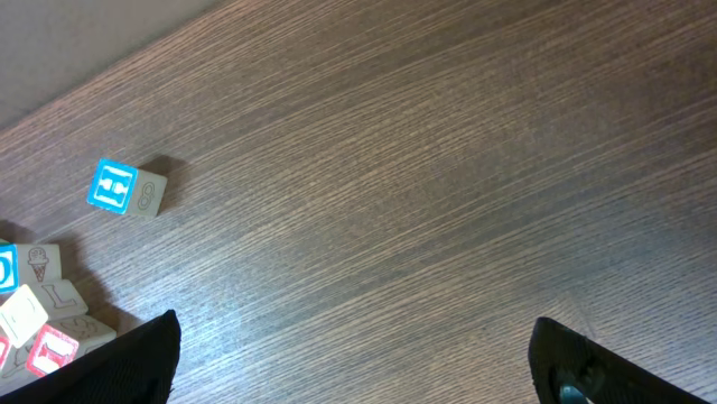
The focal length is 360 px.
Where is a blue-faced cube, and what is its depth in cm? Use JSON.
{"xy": [126, 192], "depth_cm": 22.8}
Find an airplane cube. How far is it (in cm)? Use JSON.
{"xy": [71, 337], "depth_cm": 22.3}
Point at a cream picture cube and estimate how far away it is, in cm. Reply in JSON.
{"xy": [58, 296], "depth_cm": 24.2}
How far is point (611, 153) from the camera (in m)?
0.216
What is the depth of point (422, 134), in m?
0.234
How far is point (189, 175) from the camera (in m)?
0.256
